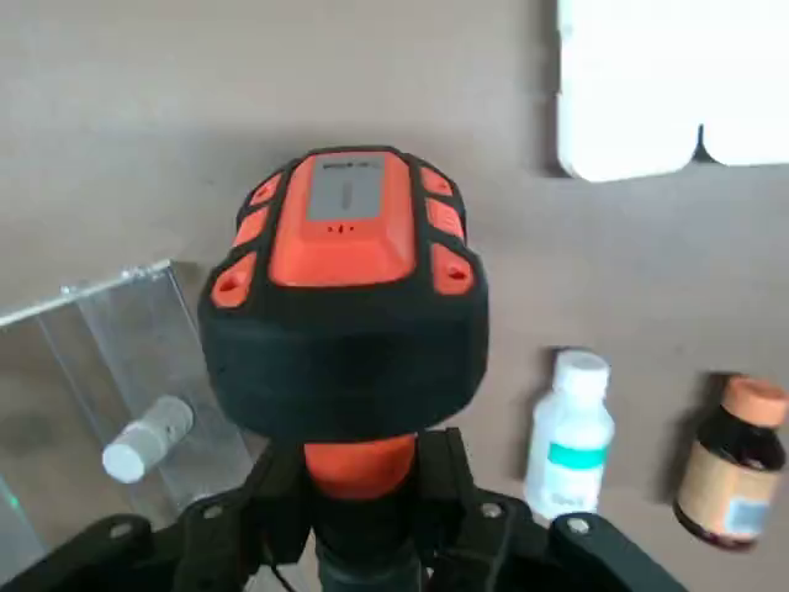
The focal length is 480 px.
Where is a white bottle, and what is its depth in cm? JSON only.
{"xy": [573, 424], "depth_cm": 27.2}
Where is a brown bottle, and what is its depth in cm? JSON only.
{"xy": [737, 456], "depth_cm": 27.0}
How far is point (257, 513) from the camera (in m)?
0.108
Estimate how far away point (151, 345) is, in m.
0.325
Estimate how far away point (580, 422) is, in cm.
27.2
